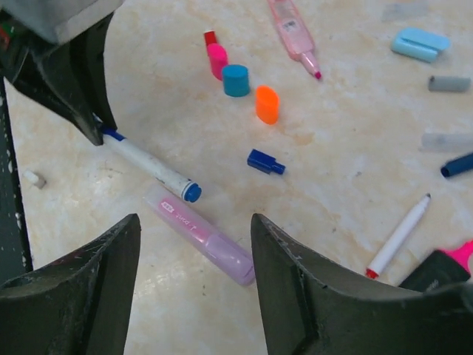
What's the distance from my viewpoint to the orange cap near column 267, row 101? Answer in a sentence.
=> In this image, the depth of the orange cap near column 267, row 101 is roughly 285 millimetres.
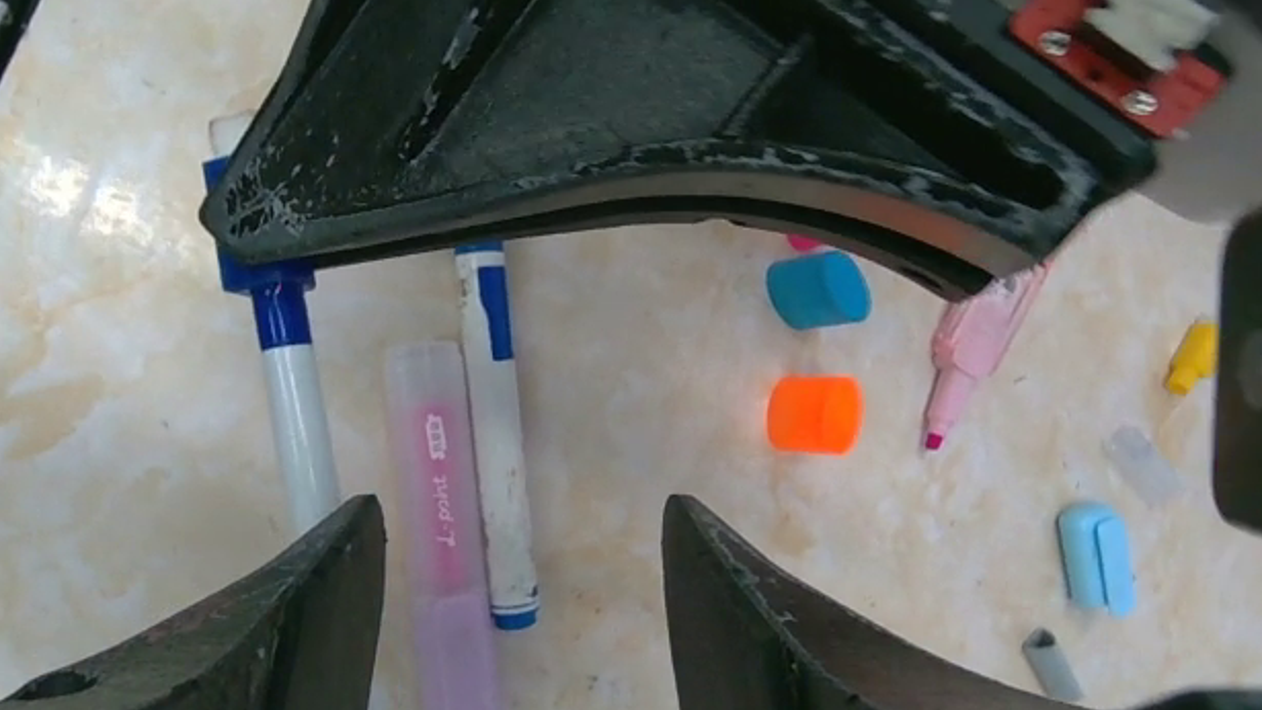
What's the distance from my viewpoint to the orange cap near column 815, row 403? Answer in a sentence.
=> In this image, the depth of the orange cap near column 815, row 403 is roughly 293 millimetres.
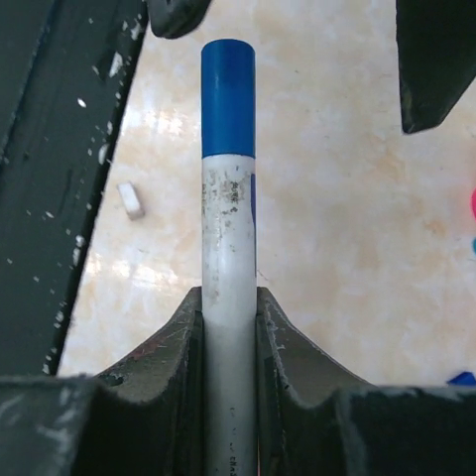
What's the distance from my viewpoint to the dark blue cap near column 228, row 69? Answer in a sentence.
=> In this image, the depth of the dark blue cap near column 228, row 69 is roughly 113 millimetres.
